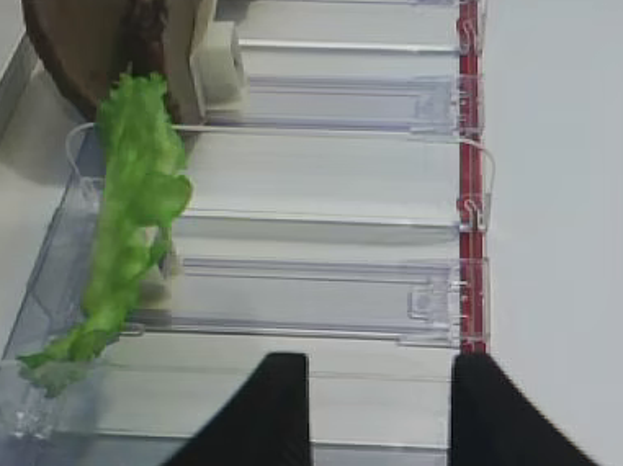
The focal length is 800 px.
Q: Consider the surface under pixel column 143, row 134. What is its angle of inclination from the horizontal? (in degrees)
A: approximately 57°
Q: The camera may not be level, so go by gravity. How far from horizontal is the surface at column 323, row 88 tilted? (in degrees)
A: approximately 0°
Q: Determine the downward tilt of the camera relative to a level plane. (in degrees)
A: approximately 53°
